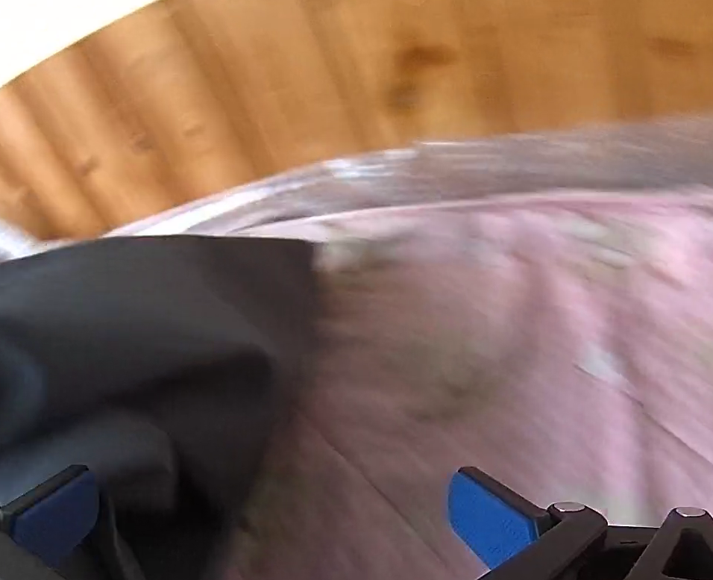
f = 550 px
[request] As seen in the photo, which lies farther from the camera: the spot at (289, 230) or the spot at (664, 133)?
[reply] spot at (289, 230)
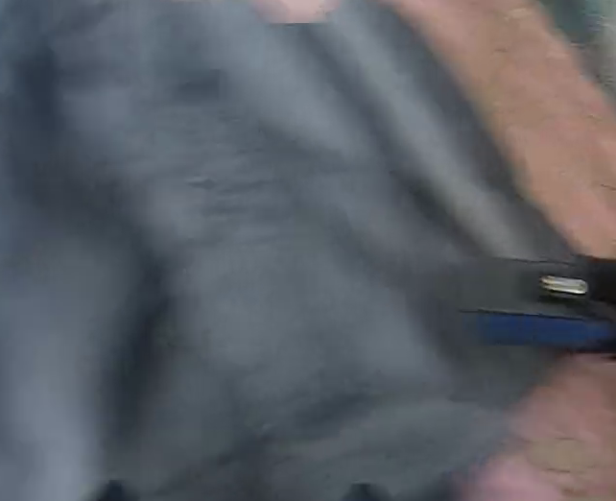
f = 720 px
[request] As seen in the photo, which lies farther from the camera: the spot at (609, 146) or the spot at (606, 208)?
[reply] spot at (609, 146)
